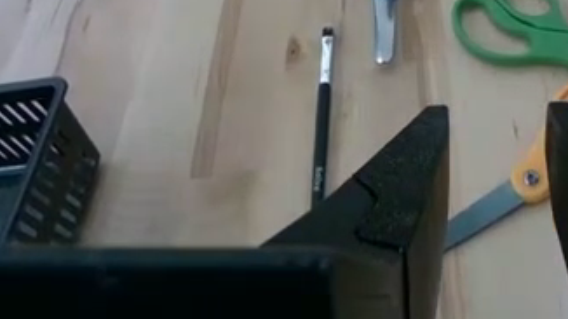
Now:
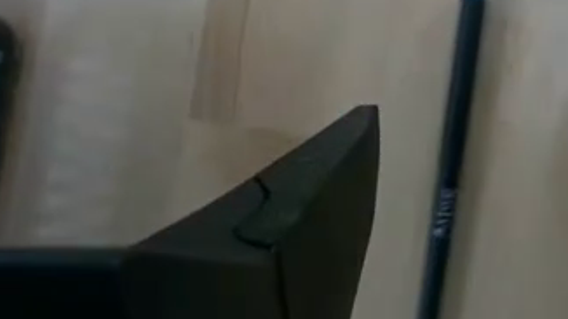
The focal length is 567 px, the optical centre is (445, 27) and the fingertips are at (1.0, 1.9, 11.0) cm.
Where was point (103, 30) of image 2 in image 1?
[145, 149]
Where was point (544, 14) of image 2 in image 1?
[359, 86]
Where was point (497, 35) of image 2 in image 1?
[337, 101]
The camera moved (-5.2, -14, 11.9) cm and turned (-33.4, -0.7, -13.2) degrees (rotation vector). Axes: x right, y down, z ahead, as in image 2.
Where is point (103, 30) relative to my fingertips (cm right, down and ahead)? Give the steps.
In image 1: (145, 149)
Lens distortion: small
With the camera's turn undone = (145, 149) rotated by (33.4, 0.7, 13.2) degrees = (148, -271)
Shift in y = -271 - 30 = -301 px
Pixels from centre = -271 - 27 = -298 px
Depth = (focal length * move down - pixels from centre * move ahead) / shift = (567 * (-14) - (-298) * 11.9) / (-301) = (-7938 - (-3546.2)) / (-301) = -4391.8 / (-301) = 14.6 cm
Right of the camera = (x - centre x) * depth / focal length = (103 - 445) * 14.6 / 567 = -8.8 cm
Down from the camera = (y - centre y) * depth / focal length = (30 - 27) * 14.6 / 567 = 0.1 cm
From the fingertips = (right, down, depth) - fingertips = (-8.8, 0.1, 14.6) - (1.0, 1.9, 11.0) = (-9.8, -1.8, 3.6) cm
If I closed now, would that point be between the fingertips? no
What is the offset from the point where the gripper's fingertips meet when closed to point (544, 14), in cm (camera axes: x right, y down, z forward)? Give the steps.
In image 1: (359, 86)
Lens distortion: small
With the camera's turn undone = (359, 86) rotated by (33.4, 0.7, 13.2) degrees = (385, -289)
Shift in y = -289 - 14 = -303 px
Pixels from centre = -289 - 27 = -316 px
Depth = (focal length * move down - pixels from centre * move ahead) / shift = (567 * (-14) - (-316) * 11.9) / (-303) = (-7938 - (-3760.4)) / (-303) = -4177.6 / (-303) = 13.8 cm
Right of the camera = (x - centre x) * depth / focal length = (544 - 445) * 13.8 / 567 = 2.4 cm
Down from the camera = (y - centre y) * depth / focal length = (14 - 27) * 13.8 / 567 = -0.3 cm
From the fingertips = (right, down, depth) - fingertips = (2.4, -0.3, 13.8) - (1.0, 1.9, 11.0) = (1.4, -2.2, 2.8) cm
If I closed now, would that point be between the fingertips? no
